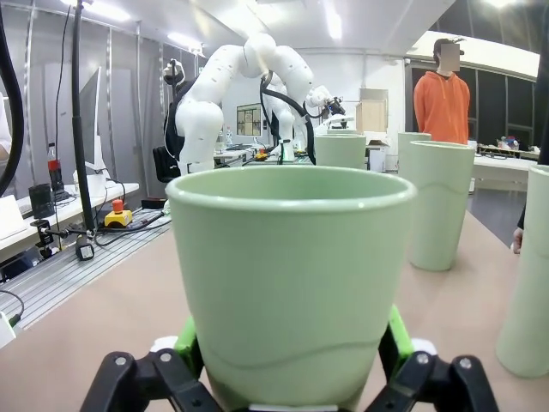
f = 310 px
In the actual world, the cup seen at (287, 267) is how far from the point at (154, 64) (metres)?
5.10m
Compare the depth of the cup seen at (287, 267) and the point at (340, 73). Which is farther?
the point at (340, 73)
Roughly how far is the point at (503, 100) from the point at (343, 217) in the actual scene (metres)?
6.88m
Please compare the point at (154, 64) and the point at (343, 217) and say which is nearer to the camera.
the point at (343, 217)
